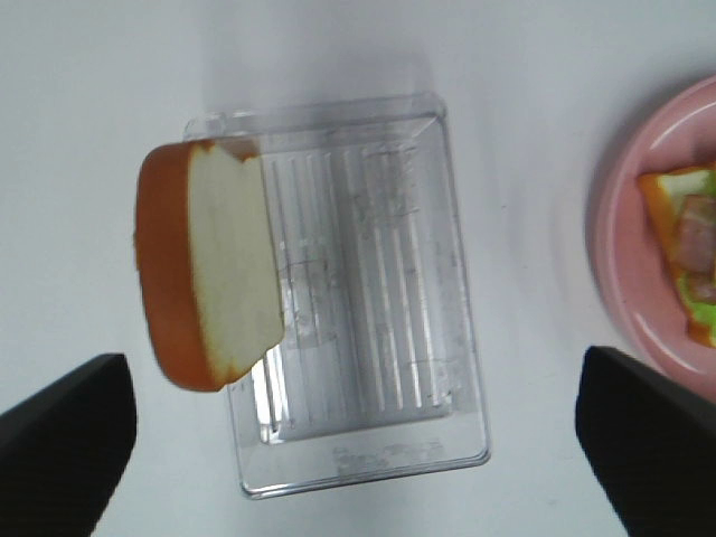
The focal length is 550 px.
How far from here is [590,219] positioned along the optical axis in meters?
0.342

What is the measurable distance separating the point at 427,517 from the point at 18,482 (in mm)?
306

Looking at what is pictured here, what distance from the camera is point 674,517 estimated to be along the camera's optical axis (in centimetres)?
9.0

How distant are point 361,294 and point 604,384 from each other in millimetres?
226

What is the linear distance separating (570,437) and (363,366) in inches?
5.43

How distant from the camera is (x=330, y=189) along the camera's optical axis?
327 millimetres

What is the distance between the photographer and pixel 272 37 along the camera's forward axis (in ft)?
1.056

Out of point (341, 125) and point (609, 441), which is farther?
point (341, 125)

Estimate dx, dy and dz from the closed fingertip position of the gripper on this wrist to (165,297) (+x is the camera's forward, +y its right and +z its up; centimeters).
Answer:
(7.0, -6.6, 1.3)

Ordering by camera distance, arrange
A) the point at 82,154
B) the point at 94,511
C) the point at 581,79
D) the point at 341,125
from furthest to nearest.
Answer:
the point at 581,79, the point at 82,154, the point at 341,125, the point at 94,511

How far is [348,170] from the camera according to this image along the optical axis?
1.075ft

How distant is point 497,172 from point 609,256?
8.0cm

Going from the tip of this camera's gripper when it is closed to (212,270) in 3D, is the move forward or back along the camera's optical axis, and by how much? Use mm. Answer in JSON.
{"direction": "forward", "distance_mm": 86}

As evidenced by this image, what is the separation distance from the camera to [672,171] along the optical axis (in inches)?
13.13

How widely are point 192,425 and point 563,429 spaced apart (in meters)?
0.225

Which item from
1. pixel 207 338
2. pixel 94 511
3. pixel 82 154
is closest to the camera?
pixel 94 511

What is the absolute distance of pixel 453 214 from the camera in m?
0.335

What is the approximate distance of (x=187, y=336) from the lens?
0.633ft

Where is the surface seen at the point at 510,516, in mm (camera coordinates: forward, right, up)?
(345, 96, -169)

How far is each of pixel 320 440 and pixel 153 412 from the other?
99 mm

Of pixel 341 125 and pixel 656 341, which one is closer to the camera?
pixel 341 125

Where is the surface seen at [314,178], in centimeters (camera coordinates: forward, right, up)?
(32.6, -2.4, 3.9)

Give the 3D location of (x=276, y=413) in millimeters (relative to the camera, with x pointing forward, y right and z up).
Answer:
(329, -47, -101)

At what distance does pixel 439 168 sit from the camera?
333 millimetres

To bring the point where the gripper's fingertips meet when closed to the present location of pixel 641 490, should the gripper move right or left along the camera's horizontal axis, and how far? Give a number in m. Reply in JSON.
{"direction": "right", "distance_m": 0.051}

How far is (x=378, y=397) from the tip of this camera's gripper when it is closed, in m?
0.222

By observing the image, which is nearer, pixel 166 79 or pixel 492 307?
pixel 166 79
